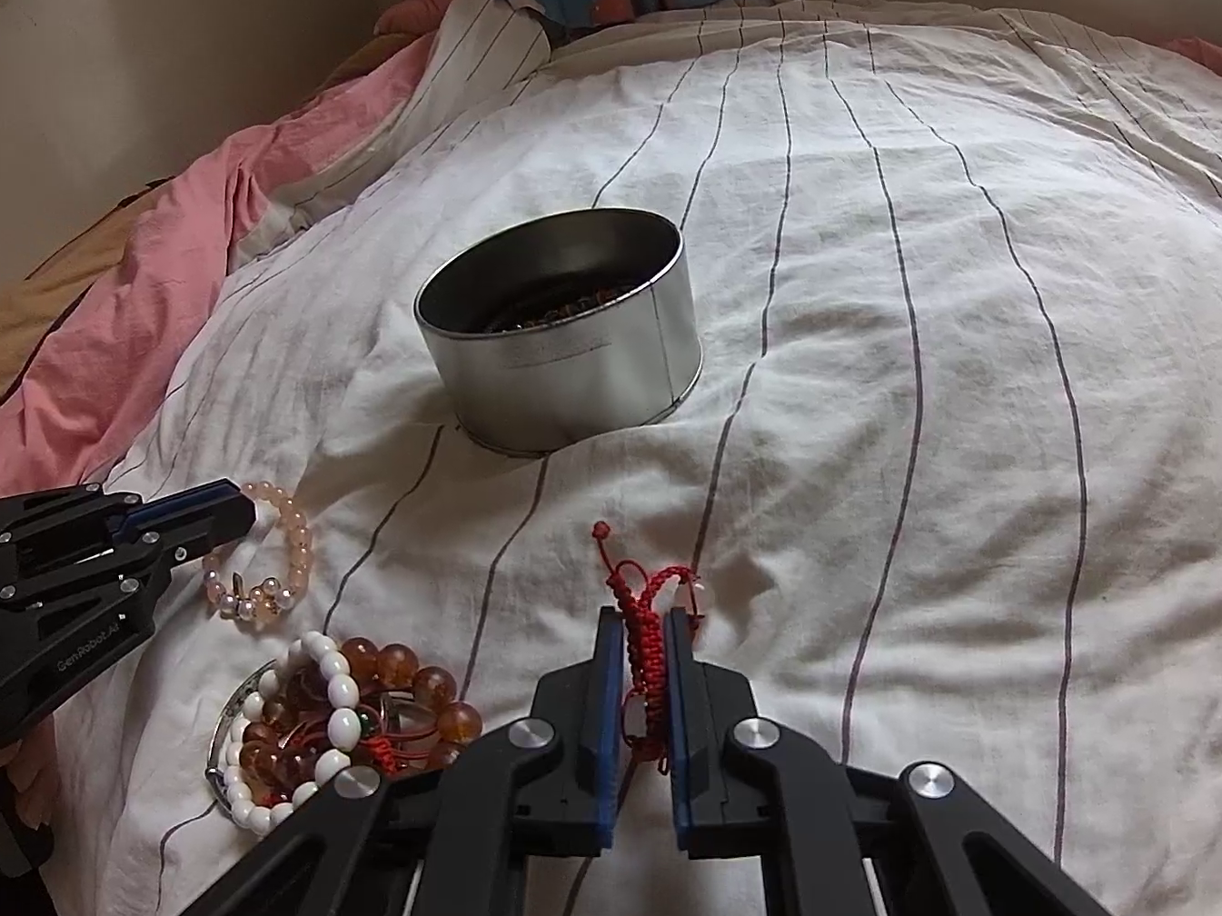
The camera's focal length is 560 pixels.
What gripper opening do I need for the round tin? (Unit: inches) Answer in a sentence.
For the round tin, the width is 3.4 inches.
